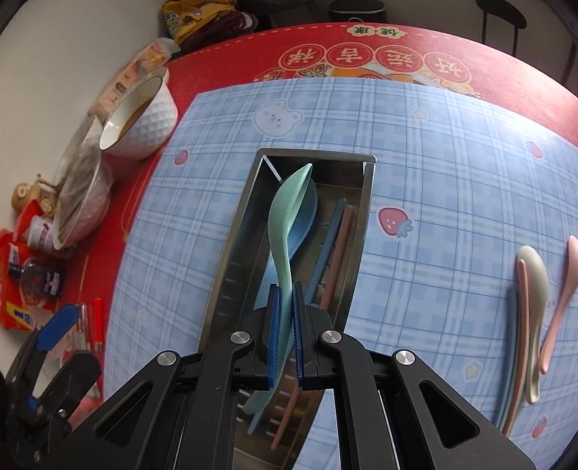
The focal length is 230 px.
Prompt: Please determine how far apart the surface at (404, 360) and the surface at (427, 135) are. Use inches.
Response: 8.4 inches

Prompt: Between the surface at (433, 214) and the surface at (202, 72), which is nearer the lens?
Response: The surface at (433, 214)

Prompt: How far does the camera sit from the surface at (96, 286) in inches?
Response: 10.8 inches

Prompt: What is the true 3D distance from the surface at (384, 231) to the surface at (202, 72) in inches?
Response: 17.2 inches

